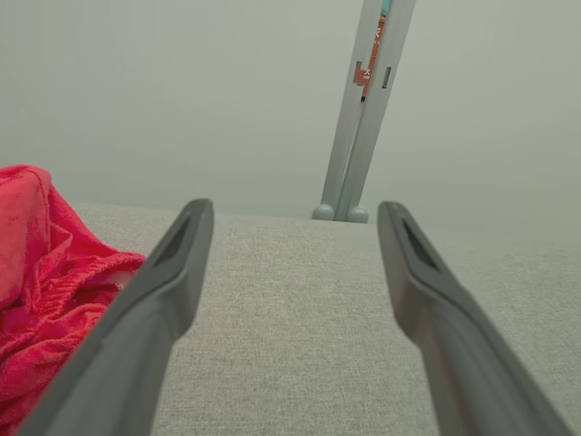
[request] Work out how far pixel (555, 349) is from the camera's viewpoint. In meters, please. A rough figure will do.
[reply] 0.32 meters
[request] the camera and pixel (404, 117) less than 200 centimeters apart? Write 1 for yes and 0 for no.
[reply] 1
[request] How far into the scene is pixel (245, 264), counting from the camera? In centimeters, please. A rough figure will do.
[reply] 35 centimeters
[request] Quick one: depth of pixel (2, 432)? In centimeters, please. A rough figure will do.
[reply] 19 centimeters
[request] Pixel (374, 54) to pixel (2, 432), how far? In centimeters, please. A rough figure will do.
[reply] 65 centimeters
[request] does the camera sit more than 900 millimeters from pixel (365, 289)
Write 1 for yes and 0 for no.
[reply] 0
